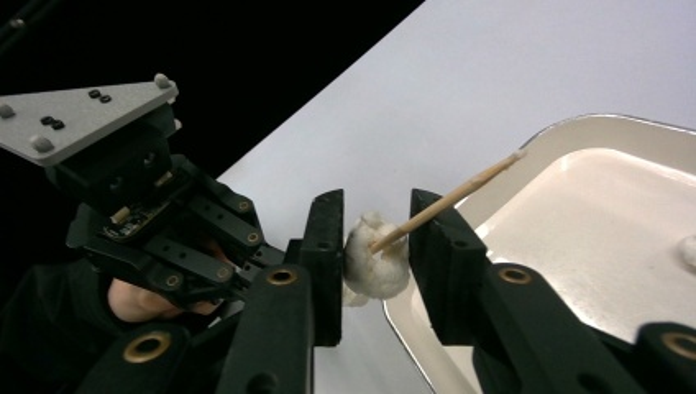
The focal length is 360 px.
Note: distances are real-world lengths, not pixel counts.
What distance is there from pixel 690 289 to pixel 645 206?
42mm

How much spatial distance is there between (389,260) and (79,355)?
28.2 cm

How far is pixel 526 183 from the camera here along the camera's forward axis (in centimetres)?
20.7

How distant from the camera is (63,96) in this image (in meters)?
0.160

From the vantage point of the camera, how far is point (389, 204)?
267 millimetres

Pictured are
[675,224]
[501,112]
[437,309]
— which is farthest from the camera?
[501,112]

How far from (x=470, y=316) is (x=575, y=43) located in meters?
0.279

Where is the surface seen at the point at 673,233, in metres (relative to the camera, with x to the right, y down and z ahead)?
(0.136, 0.016, 0.148)

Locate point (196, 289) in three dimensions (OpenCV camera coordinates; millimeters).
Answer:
(-74, 46, 175)

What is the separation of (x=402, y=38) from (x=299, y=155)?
21.4 cm

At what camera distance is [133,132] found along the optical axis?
0.173 m

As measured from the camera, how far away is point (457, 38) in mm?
384

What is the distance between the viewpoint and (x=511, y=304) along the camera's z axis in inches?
2.34

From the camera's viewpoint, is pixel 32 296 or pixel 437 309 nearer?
pixel 437 309

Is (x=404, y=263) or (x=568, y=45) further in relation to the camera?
(x=568, y=45)

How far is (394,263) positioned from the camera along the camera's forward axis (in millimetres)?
85

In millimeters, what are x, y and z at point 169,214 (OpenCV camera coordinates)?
(-94, 9, 188)

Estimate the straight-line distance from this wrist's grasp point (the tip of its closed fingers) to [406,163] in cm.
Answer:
18.4

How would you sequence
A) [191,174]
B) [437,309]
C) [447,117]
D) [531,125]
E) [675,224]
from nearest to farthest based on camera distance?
[437,309] < [675,224] < [191,174] < [531,125] < [447,117]

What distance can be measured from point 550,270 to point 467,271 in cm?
12.2

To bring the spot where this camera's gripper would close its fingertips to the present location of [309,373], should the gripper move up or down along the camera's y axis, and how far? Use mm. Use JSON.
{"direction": "down", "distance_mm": 18}

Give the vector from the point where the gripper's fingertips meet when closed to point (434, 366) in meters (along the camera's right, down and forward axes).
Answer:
(0.032, 0.073, 0.054)

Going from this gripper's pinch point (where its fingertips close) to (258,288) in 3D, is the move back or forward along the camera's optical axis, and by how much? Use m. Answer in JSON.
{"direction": "back", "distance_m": 0.048}

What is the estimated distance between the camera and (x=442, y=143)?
0.279 m

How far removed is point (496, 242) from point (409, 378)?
0.084m

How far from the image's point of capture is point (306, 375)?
4.7 centimetres

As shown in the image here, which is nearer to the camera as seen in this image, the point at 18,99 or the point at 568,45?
the point at 18,99
